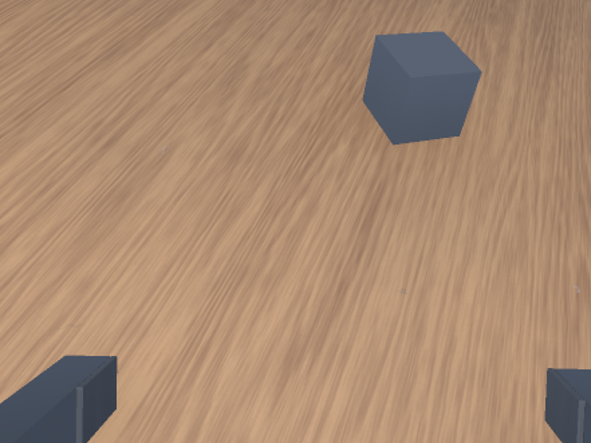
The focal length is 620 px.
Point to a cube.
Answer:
(420, 86)

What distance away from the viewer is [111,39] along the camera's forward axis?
0.23m

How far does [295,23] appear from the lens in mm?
258

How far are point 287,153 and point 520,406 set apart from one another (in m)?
0.10

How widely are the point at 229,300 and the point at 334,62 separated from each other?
0.12 m

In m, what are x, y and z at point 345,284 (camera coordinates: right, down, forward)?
(0.013, 0.016, 0.160)

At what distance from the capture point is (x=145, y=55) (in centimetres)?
22.7

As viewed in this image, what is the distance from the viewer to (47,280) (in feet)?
0.50

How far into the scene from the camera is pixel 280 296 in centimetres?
15.6

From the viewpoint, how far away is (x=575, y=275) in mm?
171

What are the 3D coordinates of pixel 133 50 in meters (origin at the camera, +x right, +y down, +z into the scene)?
(-0.060, -0.063, 0.229)

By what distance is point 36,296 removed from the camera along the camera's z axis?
0.15 metres

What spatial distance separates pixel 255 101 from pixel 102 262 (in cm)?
8.4

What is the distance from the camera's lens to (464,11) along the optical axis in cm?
28.6
